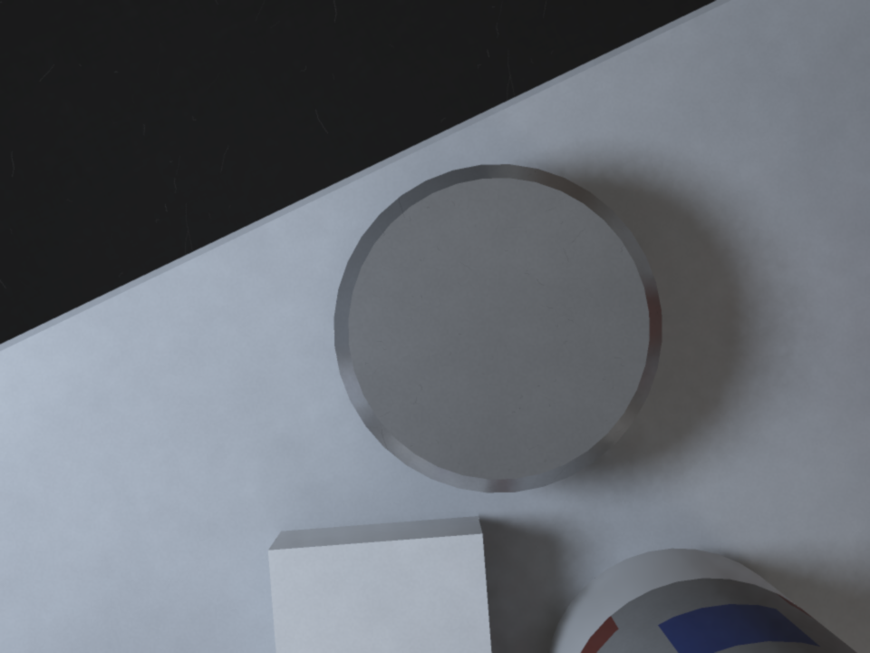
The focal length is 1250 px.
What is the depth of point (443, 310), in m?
0.318
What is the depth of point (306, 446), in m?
0.353
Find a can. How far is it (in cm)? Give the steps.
Position in the image: (497, 328)
Endpoints: (334, 328), (662, 328)
Apparent size = 662 - 334 = 328 px
Real size ≈ 8.4 cm
Distance = focal length × real size / apparent size = 1250 × 8.4 / 328 = 32.0 cm
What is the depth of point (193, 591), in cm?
35.3
